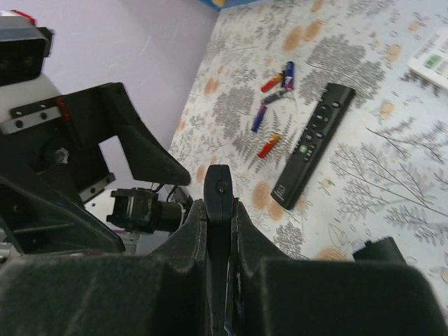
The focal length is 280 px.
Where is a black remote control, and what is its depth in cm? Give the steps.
Pixel: (337, 98)
Endpoints: (280, 204), (342, 86)
Span in pixels = √((342 - 280)² + (204 - 86)²) = 133 px
Real span ≈ 14.9 cm
Depth = focal length · real span / span in pixels = 280 · 14.9 / 133 = 31.4 cm
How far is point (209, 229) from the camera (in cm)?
10.6
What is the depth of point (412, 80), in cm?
24.2
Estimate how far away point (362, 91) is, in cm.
28.4
